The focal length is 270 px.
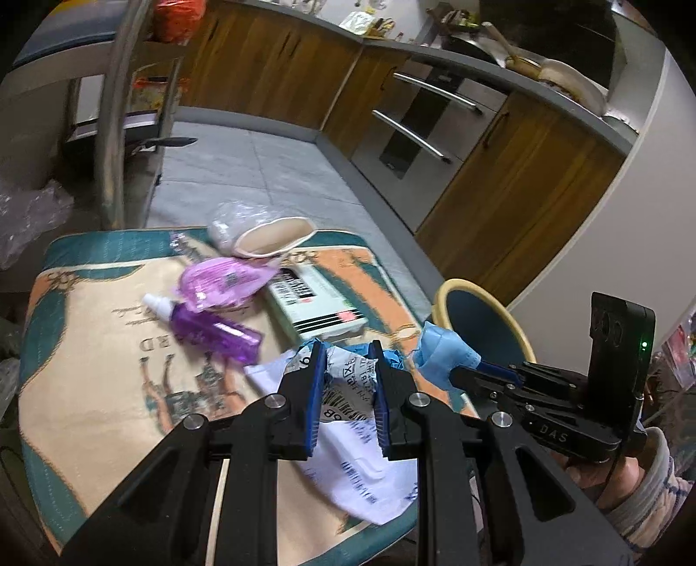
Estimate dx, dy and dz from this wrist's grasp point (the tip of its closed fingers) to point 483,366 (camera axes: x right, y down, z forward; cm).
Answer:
(11.2, 3.0, 5.7)

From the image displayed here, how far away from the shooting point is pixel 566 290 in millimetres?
410

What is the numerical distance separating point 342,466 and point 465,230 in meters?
0.746

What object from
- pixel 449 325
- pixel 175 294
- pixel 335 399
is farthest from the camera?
pixel 449 325

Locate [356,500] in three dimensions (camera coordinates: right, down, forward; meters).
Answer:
(0.009, 0.166, 0.159)

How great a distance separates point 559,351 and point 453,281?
0.298m

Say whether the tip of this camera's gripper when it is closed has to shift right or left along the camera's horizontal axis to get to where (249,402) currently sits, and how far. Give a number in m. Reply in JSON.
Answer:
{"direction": "left", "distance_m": 0.083}

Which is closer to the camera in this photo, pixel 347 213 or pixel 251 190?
pixel 251 190

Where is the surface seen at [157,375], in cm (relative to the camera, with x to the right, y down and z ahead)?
(-16.3, 7.7, 18.2)

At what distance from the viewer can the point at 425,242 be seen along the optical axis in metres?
0.882

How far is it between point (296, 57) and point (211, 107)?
55.2cm

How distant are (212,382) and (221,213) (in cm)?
18.0

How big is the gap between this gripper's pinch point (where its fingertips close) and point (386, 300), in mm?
263

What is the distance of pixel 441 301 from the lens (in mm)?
395

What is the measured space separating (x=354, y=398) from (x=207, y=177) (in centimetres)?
98.0

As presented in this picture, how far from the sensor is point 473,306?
0.507 m

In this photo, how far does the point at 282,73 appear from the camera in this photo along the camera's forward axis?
3.682 feet

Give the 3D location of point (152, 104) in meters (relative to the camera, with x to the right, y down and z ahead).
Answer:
(-0.789, -0.748, 0.691)

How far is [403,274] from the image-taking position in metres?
0.926

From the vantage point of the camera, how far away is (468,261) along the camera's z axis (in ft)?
2.426

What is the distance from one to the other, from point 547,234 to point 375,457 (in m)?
0.655

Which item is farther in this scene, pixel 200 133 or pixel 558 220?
pixel 200 133

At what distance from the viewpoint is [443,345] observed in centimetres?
19.0

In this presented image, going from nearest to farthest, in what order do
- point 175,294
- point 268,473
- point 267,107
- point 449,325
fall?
point 268,473, point 175,294, point 449,325, point 267,107

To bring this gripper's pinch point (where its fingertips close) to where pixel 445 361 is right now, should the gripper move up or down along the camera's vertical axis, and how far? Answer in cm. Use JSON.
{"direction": "down", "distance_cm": 2.3}

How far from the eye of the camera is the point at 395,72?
88.6 cm

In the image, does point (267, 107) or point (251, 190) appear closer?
point (251, 190)
